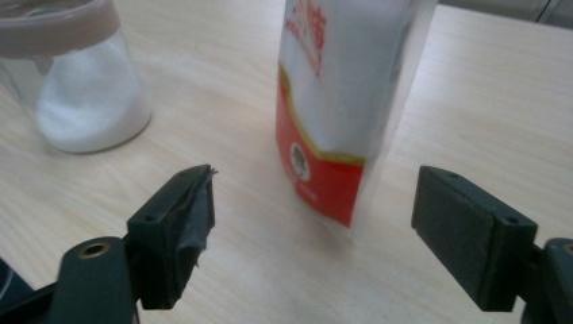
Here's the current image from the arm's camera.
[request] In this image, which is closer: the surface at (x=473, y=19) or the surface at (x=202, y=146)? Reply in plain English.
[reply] The surface at (x=202, y=146) is the nearer one.
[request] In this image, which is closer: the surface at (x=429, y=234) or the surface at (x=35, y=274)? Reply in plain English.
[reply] The surface at (x=429, y=234) is the nearer one.
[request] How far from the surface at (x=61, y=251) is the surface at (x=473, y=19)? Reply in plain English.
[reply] About 0.516 m.
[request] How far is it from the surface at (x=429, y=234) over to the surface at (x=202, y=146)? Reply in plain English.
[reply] About 0.176 m, straight-line.
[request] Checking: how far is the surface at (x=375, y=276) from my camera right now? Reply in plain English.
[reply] Roughly 0.157 m.
